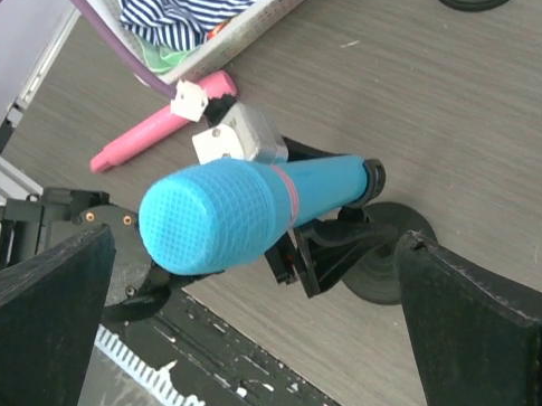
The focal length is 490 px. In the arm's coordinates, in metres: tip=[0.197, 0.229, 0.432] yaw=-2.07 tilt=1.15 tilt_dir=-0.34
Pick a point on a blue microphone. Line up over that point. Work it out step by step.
Blue microphone: pixel (219, 210)
Where the gripper would land: (384, 284)
Offset right in the image ≈ -0.025 m
Offset up in the image ≈ 0.016 m
Image right, in the arm's axes = (cos(yaw), sin(yaw)) = (cos(-2.07), sin(-2.07)) = (-0.479, -0.878)
Image up, in the arm's axes = (-sin(yaw), cos(yaw)) = (0.878, -0.479)
Move = offset right × image right + offset up × image up = -0.025 × (-0.479, -0.878) + 0.016 × (0.878, -0.479) = (0.026, 0.014) m
Target = tip + move = (0.197, 0.229) + (0.026, 0.014) = (0.223, 0.243) m
Distance to move = √(0.026² + 0.014²) = 0.030 m
Lined up before the move (within 0.02 m)? 0.030 ≥ 0.02, so no
